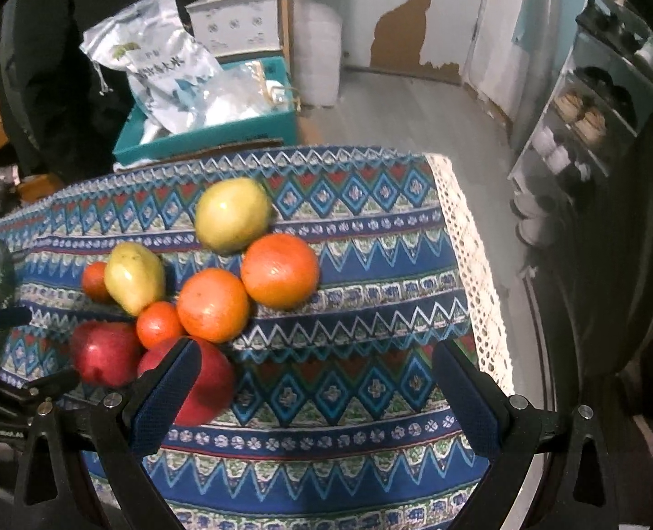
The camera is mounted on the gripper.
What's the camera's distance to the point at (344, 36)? About 110.2 centimetres
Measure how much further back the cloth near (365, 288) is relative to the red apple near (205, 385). About 9.7 centimetres
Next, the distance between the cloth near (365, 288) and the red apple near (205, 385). About 16.6 centimetres
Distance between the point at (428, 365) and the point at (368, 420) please About 7.0 centimetres
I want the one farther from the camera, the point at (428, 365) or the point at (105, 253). The point at (105, 253)
